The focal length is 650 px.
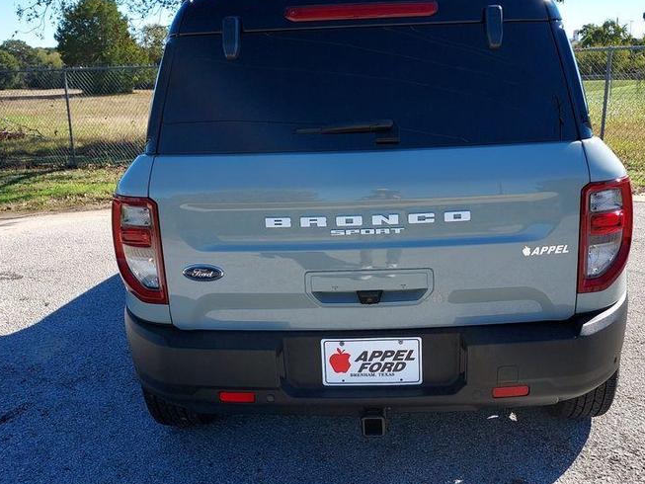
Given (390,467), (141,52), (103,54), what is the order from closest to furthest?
(390,467), (141,52), (103,54)

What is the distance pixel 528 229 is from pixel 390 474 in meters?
1.24

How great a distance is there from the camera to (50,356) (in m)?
4.29

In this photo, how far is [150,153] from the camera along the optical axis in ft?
8.36

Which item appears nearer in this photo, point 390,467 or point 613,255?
point 613,255

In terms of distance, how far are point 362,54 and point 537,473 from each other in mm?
1882

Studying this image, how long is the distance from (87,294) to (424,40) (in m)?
3.96

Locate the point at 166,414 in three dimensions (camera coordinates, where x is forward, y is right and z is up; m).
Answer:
(3.11, -0.73, -0.81)

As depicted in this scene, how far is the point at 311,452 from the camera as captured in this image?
9.95 ft

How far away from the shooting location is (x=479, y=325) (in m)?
2.41

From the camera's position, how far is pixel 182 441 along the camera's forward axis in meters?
3.19

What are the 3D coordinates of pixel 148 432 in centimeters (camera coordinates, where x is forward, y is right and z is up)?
(329, -86, -94)

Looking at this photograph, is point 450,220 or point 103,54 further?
point 103,54

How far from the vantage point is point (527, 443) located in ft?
9.81

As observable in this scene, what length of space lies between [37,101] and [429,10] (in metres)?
18.1

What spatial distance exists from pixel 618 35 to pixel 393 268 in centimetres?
4883

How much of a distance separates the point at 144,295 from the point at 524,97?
1.63m

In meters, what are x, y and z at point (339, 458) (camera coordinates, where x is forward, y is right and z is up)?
(2.97, 0.08, -0.98)

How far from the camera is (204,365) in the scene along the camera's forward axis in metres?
2.50

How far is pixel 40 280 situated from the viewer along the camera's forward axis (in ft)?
19.6

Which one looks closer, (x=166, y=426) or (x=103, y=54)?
(x=166, y=426)

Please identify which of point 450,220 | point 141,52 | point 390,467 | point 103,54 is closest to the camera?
point 450,220

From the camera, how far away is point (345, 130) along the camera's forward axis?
241cm
